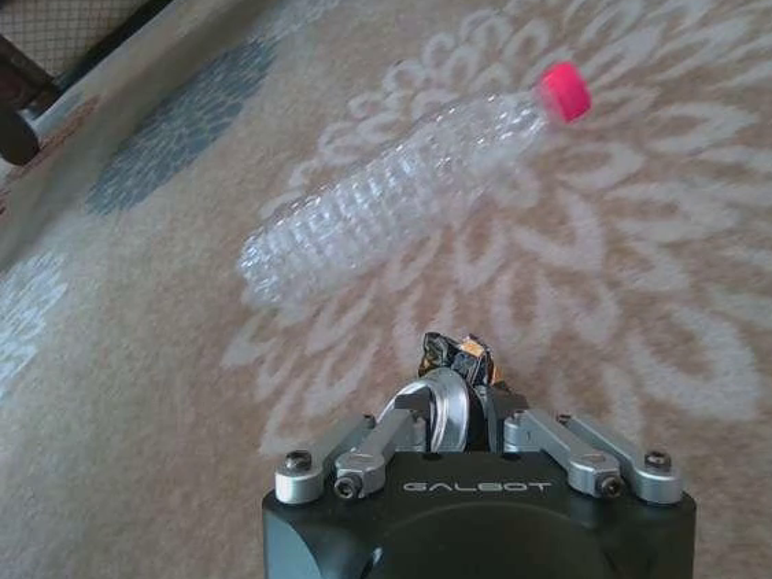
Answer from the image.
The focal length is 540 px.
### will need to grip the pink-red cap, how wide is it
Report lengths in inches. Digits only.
1.0

